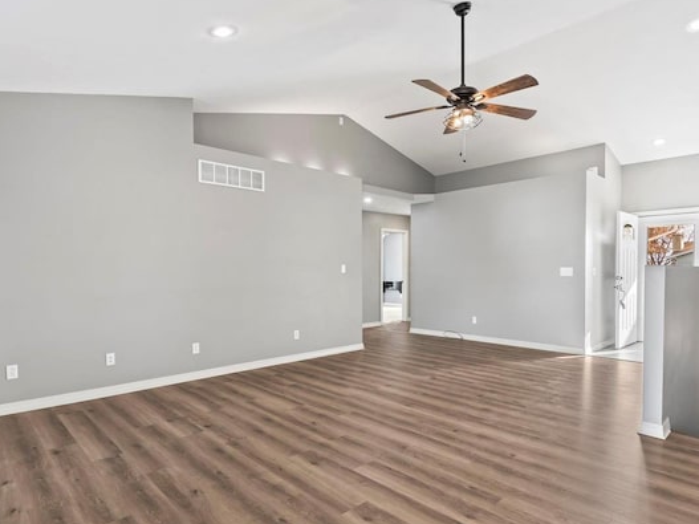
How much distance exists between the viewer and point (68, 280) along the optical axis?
4.23 meters

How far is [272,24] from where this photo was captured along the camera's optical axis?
333 centimetres

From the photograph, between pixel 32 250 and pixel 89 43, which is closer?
pixel 89 43

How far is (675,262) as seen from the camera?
6.91 m

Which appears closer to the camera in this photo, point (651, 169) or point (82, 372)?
point (82, 372)

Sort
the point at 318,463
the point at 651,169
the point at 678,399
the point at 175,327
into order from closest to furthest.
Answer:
the point at 318,463
the point at 678,399
the point at 175,327
the point at 651,169

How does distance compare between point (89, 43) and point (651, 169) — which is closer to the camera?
point (89, 43)

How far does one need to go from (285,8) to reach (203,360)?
12.7 ft

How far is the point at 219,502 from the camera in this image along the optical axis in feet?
7.78

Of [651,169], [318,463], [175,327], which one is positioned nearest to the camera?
[318,463]

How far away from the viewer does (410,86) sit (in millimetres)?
5874

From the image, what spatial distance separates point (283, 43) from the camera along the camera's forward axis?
370 cm

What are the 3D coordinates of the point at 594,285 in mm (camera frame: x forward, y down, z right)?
(6332, 373, 3829)

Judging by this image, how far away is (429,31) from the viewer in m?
3.95

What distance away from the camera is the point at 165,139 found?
4.82 meters

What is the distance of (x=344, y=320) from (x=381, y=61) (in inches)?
148

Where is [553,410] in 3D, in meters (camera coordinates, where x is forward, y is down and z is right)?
(3.76, 1.37, 1.89)

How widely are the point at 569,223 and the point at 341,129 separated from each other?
4.02 meters

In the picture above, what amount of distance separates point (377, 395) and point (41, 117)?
4.21 meters

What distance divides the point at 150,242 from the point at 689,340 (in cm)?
569

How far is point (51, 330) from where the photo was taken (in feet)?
13.6

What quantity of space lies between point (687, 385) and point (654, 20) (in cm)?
363

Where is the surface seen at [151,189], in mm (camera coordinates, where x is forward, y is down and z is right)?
(4743, -805, -2173)
